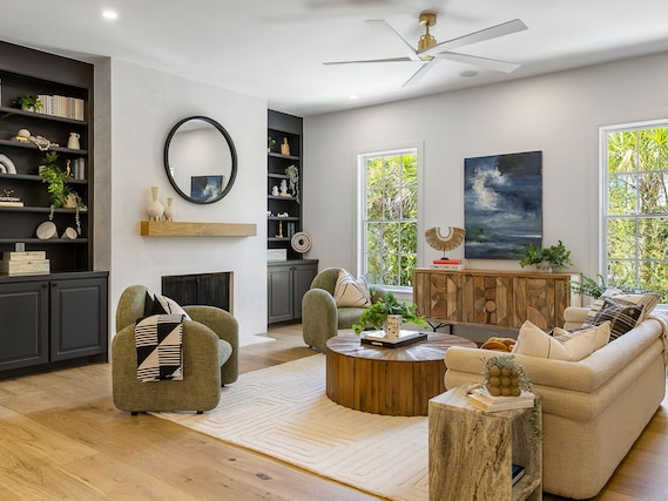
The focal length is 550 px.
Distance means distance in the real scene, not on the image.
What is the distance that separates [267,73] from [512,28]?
9.58 ft

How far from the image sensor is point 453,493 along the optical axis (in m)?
2.23

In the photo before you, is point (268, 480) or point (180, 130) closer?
point (268, 480)

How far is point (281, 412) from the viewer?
3.75m

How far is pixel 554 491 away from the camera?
252 centimetres

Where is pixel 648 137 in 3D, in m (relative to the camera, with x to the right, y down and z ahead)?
(3.06, -1.10, 5.30)

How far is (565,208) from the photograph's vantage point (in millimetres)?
5654

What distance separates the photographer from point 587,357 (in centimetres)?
260

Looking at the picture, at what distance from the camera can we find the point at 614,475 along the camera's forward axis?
108 inches

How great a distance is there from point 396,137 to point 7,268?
4513mm

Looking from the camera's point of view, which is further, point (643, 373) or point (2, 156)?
point (2, 156)

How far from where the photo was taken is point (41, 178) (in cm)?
509

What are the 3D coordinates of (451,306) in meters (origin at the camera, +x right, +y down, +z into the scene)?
(1.27, 0.61, 5.92)

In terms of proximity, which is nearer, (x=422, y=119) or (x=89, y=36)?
(x=89, y=36)

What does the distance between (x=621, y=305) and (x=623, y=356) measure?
2.73 ft

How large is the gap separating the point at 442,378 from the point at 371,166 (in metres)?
4.17

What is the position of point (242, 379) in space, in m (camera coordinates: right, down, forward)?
(-0.77, 1.08, 4.60)

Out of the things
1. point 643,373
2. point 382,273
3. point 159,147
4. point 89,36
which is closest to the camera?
point 643,373

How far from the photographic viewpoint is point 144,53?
5197 millimetres

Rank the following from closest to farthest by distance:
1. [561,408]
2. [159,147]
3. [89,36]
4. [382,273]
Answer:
[561,408] < [89,36] < [159,147] < [382,273]

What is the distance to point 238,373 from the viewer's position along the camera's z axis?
469cm

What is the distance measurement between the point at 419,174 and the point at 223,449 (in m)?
4.48

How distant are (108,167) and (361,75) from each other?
2735 millimetres
